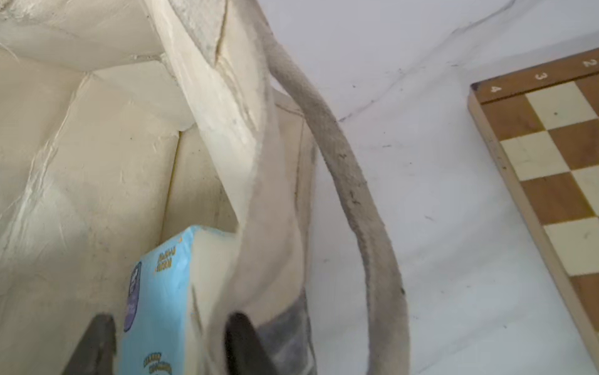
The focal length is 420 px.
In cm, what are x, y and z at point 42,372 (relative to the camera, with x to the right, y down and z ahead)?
(-18.3, 12.7, 29.1)

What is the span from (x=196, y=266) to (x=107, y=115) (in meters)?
0.168

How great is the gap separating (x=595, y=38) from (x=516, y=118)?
9.6cm

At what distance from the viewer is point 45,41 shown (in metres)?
0.203

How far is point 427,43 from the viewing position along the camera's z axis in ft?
1.273

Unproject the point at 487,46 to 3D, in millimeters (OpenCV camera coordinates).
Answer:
(141, -107, 377)

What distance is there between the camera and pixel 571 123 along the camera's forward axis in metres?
0.318

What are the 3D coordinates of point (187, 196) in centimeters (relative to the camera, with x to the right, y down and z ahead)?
(-10.1, 0.9, 37.9)

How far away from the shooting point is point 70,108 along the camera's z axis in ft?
0.982

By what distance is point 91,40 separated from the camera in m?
0.212

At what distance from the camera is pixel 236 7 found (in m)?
0.104

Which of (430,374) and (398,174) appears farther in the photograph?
(398,174)

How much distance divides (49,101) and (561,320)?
35.1cm

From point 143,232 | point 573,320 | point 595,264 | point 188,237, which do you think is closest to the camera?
point 188,237

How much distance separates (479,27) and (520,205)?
141 millimetres

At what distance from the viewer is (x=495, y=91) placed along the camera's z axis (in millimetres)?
333

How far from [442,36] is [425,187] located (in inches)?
4.89

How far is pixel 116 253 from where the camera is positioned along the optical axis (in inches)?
13.31

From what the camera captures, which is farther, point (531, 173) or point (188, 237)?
point (531, 173)

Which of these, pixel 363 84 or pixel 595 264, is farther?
pixel 363 84

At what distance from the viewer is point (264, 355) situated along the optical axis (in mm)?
87

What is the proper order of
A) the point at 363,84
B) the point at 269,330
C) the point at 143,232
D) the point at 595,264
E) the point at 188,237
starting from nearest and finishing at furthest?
1. the point at 269,330
2. the point at 188,237
3. the point at 595,264
4. the point at 143,232
5. the point at 363,84

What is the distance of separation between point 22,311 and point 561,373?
0.338 metres
